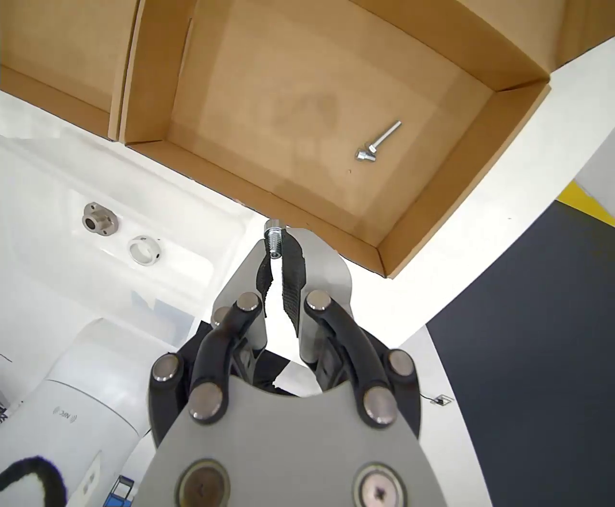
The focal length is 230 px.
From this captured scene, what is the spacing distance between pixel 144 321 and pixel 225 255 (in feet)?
0.578

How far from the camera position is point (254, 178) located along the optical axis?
286 millimetres

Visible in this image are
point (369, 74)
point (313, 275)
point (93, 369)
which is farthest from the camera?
point (93, 369)

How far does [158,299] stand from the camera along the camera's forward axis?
426mm

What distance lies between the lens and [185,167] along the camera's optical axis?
0.242 metres

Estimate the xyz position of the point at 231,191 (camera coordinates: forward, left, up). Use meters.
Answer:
(0.244, 0.070, 0.055)

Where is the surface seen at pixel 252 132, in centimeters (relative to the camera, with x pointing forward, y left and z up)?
(26.3, 5.1, 12.8)

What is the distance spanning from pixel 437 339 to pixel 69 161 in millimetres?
1328

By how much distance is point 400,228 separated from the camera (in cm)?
26.8

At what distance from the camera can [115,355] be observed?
1.376ft

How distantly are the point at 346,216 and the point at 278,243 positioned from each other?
0.179 m

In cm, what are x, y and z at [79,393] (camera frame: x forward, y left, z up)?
(36.1, 36.2, -25.0)

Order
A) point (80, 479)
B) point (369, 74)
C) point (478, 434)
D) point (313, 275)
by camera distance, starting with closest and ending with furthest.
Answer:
point (313, 275), point (369, 74), point (80, 479), point (478, 434)

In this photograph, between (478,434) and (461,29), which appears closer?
(461,29)

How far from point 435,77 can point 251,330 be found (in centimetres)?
27.5

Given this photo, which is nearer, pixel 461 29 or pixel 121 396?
pixel 461 29

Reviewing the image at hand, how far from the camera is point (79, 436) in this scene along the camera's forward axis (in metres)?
0.329

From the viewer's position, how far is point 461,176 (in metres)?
0.205

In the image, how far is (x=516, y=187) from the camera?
24.2cm

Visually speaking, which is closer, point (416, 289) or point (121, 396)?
point (416, 289)

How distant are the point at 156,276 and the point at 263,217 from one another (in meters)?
0.232

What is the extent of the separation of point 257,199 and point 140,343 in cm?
41.5

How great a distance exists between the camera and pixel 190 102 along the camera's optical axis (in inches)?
10.14
